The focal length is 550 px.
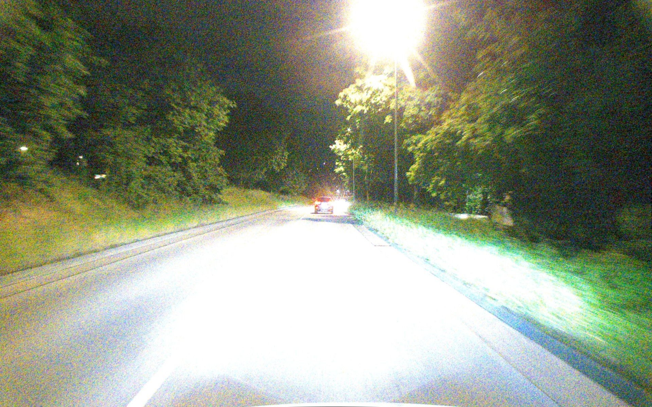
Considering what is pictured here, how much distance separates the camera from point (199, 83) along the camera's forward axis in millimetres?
23536

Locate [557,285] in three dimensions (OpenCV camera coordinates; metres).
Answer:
(2.53, 0.91, 6.12)

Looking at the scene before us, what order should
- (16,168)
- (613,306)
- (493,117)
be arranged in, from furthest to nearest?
(16,168), (493,117), (613,306)

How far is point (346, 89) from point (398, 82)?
3359 mm

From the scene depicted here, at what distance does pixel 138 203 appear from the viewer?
22217mm

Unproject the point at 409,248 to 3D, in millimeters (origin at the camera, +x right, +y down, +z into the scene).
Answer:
(2137, 1252, 15055)

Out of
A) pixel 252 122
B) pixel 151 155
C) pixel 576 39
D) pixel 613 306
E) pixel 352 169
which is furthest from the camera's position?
pixel 352 169

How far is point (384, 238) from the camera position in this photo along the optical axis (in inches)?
803

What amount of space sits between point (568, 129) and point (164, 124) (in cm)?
1937

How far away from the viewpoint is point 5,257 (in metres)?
9.37

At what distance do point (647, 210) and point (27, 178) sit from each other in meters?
14.9

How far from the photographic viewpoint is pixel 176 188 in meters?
28.2

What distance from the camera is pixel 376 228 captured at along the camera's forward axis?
2402 centimetres

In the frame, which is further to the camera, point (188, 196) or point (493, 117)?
point (188, 196)

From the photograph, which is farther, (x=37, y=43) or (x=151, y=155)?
(x=151, y=155)

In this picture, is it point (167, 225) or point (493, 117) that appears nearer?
point (493, 117)

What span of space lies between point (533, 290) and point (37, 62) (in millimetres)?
10695

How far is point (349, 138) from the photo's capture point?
168 feet

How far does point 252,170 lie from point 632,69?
2070 inches

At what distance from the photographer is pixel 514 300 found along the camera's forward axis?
7168 mm

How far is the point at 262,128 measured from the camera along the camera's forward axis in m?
53.6

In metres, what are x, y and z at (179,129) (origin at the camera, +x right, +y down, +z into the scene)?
(-6.58, -2.95, 23.76)

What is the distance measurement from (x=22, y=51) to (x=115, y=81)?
12.1m
